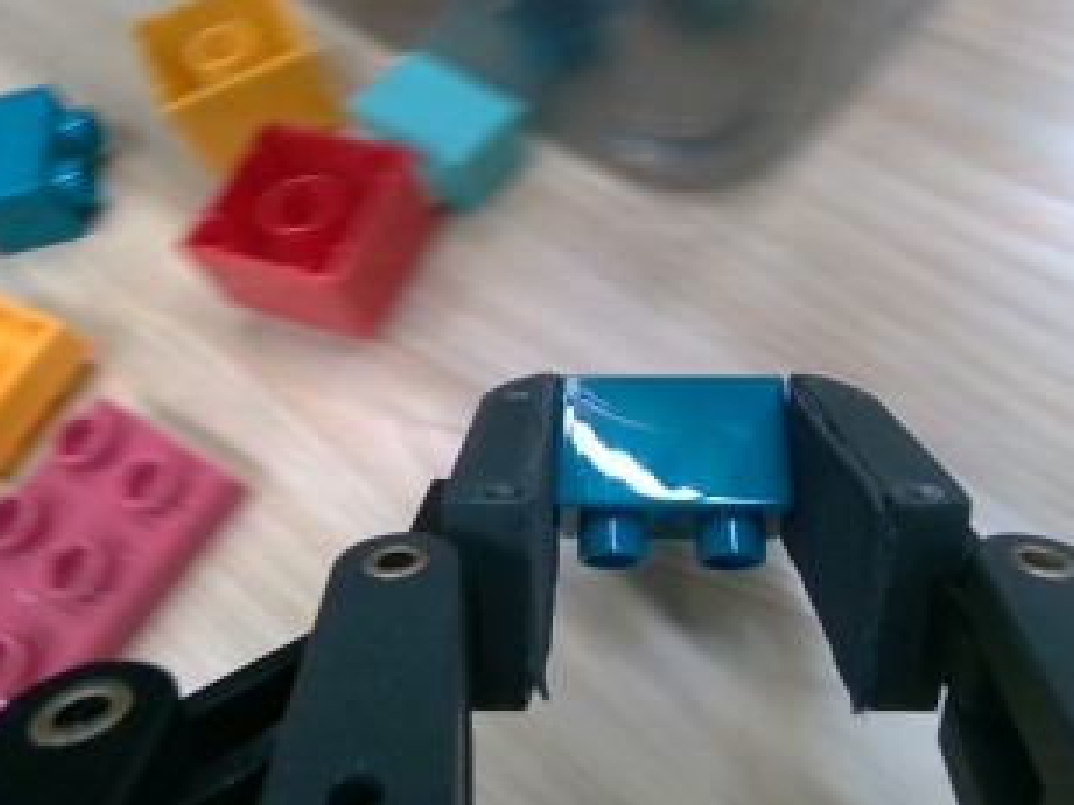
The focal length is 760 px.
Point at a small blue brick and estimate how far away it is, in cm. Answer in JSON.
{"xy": [22, 194], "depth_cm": 15.2}
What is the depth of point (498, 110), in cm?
15.1
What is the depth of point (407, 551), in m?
0.068
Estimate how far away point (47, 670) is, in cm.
11.3
